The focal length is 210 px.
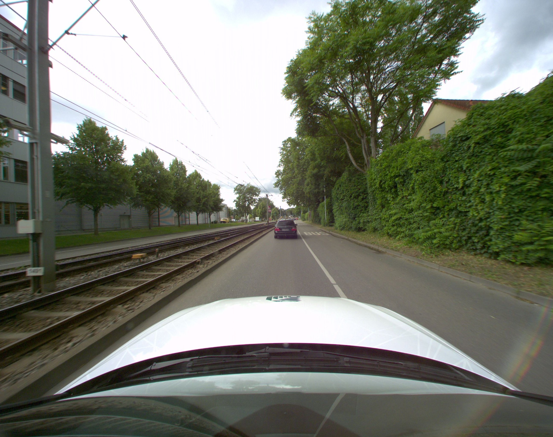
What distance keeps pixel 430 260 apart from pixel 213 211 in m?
59.8

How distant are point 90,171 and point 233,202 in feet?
174

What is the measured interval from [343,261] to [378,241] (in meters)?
4.49

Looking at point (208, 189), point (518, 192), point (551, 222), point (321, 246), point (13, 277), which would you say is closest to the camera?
point (551, 222)

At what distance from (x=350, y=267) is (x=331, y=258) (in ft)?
4.98

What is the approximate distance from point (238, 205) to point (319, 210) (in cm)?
4503

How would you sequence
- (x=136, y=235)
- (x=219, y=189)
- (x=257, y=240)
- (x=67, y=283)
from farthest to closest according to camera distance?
(x=219, y=189) > (x=136, y=235) > (x=257, y=240) > (x=67, y=283)

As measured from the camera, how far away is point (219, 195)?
60.1m

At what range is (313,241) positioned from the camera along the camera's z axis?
43.4 ft

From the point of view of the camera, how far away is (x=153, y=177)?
31501 mm

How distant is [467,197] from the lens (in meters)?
6.08

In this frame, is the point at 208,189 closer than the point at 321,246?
No

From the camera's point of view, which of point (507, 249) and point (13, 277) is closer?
point (507, 249)

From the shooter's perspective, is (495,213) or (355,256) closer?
(495,213)

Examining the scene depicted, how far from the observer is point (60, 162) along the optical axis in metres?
20.5

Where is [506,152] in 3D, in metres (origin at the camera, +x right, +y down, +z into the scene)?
(5.22, -1.49, 4.78)

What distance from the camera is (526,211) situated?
480 centimetres

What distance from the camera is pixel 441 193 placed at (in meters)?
7.03

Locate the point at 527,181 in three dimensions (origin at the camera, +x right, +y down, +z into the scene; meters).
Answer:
(5.38, -0.77, 4.50)

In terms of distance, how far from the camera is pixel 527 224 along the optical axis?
4530 mm

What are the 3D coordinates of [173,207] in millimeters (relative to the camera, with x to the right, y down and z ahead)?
(-21977, -1900, 42445)

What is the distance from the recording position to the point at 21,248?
1562cm

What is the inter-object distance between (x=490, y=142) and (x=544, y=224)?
7.16 feet
